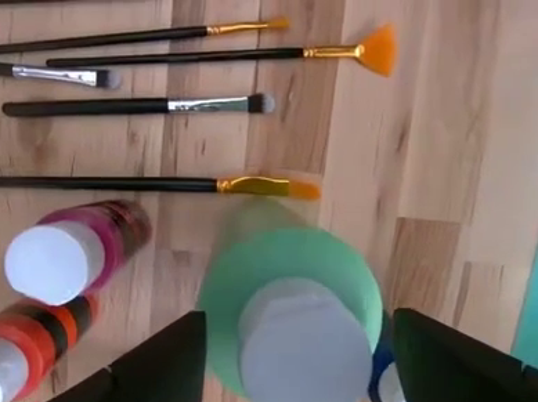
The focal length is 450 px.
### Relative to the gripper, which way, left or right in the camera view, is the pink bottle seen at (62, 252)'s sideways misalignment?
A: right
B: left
B: left

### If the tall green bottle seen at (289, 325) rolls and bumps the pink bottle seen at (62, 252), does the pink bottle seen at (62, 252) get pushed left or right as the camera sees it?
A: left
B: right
A: left

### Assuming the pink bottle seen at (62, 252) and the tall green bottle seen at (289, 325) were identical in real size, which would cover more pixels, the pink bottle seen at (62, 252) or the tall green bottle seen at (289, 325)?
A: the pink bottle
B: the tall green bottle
B: the tall green bottle

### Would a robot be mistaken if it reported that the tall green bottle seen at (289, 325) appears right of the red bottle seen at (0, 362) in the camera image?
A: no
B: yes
A: no

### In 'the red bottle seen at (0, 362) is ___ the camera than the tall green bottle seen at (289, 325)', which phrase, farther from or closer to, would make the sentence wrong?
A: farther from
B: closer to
B: closer to

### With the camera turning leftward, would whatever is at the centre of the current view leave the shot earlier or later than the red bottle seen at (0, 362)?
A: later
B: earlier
B: earlier

